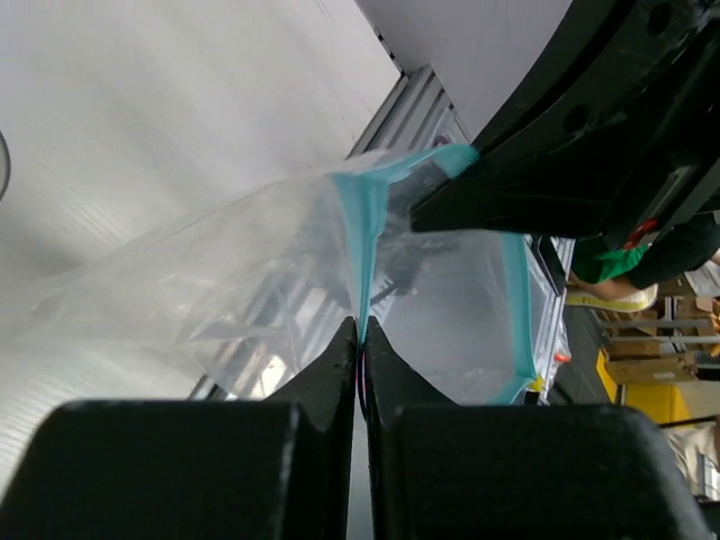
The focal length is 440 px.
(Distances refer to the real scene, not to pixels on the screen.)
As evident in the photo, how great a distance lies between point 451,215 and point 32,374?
283mm

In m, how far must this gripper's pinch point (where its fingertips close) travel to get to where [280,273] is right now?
0.275

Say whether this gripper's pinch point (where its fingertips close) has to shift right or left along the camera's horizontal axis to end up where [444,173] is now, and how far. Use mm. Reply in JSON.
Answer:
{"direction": "right", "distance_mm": 35}

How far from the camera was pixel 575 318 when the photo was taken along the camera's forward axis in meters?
3.436

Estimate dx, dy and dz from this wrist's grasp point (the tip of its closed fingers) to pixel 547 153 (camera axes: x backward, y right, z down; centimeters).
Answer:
(-0.8, 6.9, -5.9)

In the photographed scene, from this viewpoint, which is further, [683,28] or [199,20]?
[199,20]

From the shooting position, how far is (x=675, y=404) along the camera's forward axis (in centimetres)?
365.3

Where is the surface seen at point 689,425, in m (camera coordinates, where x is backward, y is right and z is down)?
(-2.233, 1.713, 0.835)

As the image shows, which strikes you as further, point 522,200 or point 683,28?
point 522,200

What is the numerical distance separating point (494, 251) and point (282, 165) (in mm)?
276

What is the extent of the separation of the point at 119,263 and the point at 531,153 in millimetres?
297

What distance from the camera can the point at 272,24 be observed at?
448 millimetres

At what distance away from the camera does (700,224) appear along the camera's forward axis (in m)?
1.186

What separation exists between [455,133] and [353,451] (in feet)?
2.220

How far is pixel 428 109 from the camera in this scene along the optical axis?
25.76 inches

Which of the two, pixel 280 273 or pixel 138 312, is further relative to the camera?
pixel 280 273

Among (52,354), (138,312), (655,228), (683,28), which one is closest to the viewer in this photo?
(683,28)

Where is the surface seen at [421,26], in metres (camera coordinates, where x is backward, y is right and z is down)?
(-0.629, 0.087, -0.346)

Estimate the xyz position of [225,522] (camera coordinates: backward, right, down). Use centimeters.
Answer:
(-2.9, -0.9, 1.7)

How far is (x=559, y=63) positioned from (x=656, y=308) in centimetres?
418.1

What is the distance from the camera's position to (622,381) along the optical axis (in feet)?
12.794

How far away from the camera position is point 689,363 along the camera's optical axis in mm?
3523

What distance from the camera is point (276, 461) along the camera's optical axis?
3.3 centimetres

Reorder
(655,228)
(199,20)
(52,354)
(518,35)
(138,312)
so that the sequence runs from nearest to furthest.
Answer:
(655,228) → (52,354) → (138,312) → (199,20) → (518,35)

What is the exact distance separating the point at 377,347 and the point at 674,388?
464.0cm

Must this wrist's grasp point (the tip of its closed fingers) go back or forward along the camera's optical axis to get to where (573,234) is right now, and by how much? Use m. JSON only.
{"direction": "forward", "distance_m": 0.032}

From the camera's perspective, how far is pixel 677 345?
3562mm
